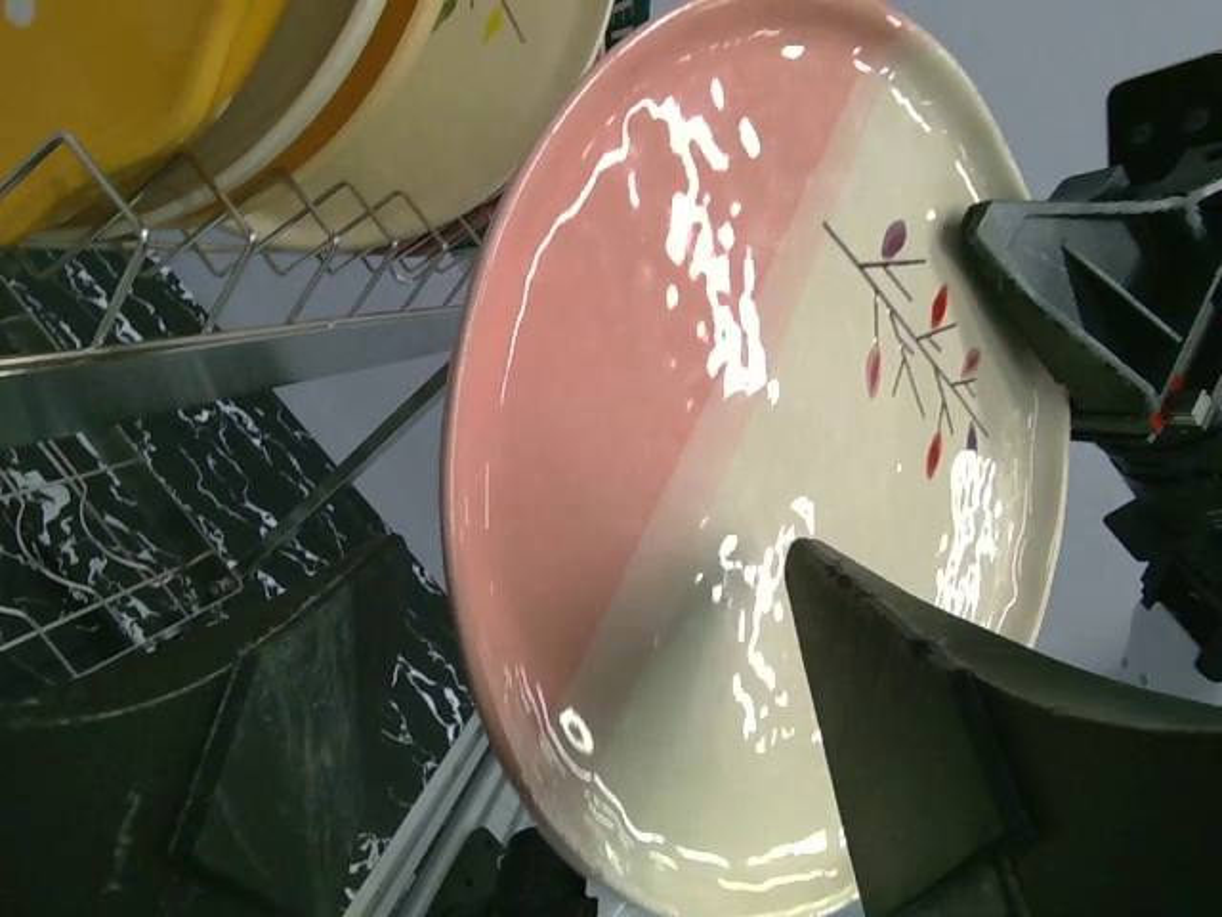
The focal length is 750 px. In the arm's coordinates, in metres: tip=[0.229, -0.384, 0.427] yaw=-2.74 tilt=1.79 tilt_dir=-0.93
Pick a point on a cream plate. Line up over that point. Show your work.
Cream plate: pixel (732, 352)
Where the gripper would land: (604, 562)
Offset right in the image ~ -0.012 m (measured parallel to the ground, though from here the point appears right of the landing spot)
Offset up in the image ~ 0.017 m
Image right, in the arm's axes = (cos(yaw), sin(yaw)) = (cos(-2.74), sin(-2.74)) = (-0.920, -0.391)
Image up, in the arm's axes = (-sin(yaw), cos(yaw)) = (0.391, -0.920)
Move = offset right * image right + offset up * image up = -0.012 * (-0.920, -0.391) + 0.017 * (0.391, -0.920) = (0.018, -0.011) m
Target = tip + move = (0.229, -0.384) + (0.018, -0.011) = (0.247, -0.395) m
Length of the move = sqrt(0.018**2 + (-0.011)**2) = 0.021 m
Lined up to begin with (within 0.02 m)? 0.021 >= 0.02, so no
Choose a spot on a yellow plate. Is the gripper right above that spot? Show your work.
Yellow plate: pixel (125, 75)
Where the gripper would land: (604, 562)
Offset right in the image ~ -0.127 m
Offset up in the image ~ 0.051 m
Image right, in the arm's axes = (cos(yaw), sin(yaw)) = (cos(-2.74), sin(-2.74)) = (-0.920, -0.391)
Image up, in the arm's axes = (-sin(yaw), cos(yaw)) = (0.391, -0.920)
Move = offset right * image right + offset up * image up = -0.127 * (-0.920, -0.391) + 0.051 * (0.391, -0.920) = (0.137, 0.003) m
Target = tip + move = (0.229, -0.384) + (0.137, 0.003) = (0.366, -0.381) m
Length of the move = sqrt(0.137**2 + 0.003**2) = 0.137 m
Lined up (within 0.02 m)? 0.137 >= 0.02, so no
